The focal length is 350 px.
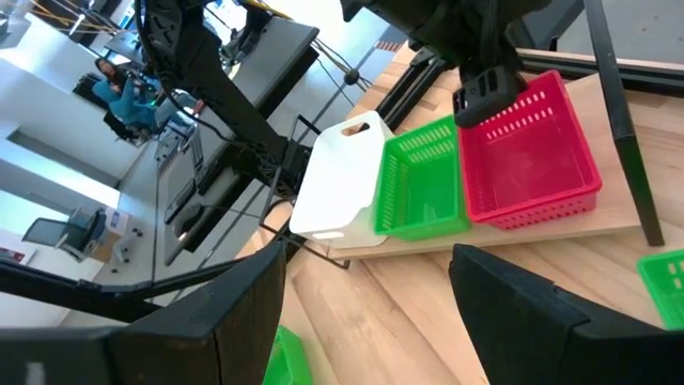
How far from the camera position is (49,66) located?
13.589 ft

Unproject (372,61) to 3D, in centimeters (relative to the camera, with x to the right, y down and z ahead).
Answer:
(25.4, -103.6, 265.9)

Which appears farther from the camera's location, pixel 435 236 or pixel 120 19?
pixel 120 19

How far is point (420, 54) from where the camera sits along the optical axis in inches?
27.54

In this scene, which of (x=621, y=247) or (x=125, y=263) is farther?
(x=125, y=263)

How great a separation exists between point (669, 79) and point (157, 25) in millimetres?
561

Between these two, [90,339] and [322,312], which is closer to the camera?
[90,339]

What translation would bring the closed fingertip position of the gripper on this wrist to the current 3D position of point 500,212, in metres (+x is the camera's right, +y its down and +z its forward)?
(0.146, -0.003, 0.226)

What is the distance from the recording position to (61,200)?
4.612m

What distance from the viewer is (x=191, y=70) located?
1.395ft

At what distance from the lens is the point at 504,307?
78mm

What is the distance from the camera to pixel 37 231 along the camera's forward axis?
13.500ft

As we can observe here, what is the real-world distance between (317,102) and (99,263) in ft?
13.102

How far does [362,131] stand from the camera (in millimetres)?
580

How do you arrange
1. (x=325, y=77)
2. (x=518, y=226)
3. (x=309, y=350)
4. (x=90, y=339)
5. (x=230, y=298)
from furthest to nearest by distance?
(x=325, y=77)
(x=309, y=350)
(x=518, y=226)
(x=230, y=298)
(x=90, y=339)

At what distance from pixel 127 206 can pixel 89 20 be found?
2.403 m

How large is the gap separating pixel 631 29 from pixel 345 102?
5.295 ft

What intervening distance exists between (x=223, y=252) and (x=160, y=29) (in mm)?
2596

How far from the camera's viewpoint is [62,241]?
414.2cm

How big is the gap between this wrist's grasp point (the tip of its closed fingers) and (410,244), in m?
0.368

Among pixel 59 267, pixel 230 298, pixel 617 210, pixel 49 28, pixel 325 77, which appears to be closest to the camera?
pixel 230 298

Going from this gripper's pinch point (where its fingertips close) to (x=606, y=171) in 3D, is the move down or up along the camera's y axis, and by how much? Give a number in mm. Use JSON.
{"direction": "up", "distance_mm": 43}

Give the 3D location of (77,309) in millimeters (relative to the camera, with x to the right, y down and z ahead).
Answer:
(-424, 184, 553)

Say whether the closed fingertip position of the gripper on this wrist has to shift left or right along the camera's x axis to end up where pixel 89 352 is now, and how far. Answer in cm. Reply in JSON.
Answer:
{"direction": "left", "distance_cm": 3.6}

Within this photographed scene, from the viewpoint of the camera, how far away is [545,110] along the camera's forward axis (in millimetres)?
401

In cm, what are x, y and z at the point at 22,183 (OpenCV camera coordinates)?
(-402.9, -16.2, 435.6)

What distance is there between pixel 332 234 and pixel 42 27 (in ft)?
17.493
